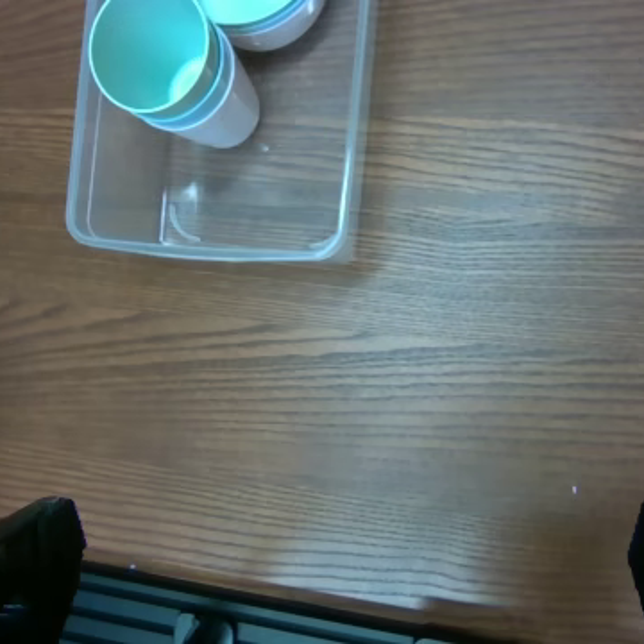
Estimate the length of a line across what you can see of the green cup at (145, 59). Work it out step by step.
True span ≈ 7.8 cm
Endpoints: (88, 59), (219, 59)
Span in the image = 219 - 88 = 131 px
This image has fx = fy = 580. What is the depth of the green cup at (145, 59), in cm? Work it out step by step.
Depth = focal length · true span / span in the image = 580 · 7.8 / 131 = 34.5 cm
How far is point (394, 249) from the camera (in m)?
0.429
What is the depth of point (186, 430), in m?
0.454
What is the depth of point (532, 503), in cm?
40.2
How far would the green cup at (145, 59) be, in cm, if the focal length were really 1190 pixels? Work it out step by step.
Depth = focal length · true span / span in the image = 1190 · 7.8 / 131 = 70.9 cm
